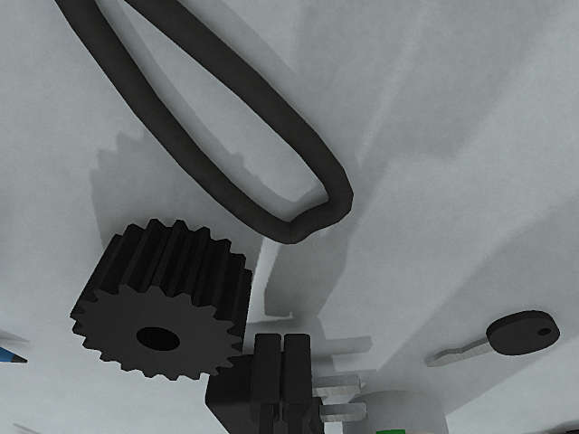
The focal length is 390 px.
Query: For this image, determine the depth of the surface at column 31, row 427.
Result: ~20.2cm
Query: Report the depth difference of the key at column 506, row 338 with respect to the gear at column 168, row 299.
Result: ~3.8cm
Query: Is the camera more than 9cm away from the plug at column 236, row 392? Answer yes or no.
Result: yes
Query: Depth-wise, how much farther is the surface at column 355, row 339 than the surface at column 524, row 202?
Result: ~4.1cm
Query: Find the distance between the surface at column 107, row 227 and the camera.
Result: ~10.7cm
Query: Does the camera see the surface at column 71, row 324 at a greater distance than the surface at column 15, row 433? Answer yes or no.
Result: no
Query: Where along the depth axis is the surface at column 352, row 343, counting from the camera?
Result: ~13.9cm
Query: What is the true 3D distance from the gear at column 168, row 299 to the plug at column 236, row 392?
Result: ~6.0cm
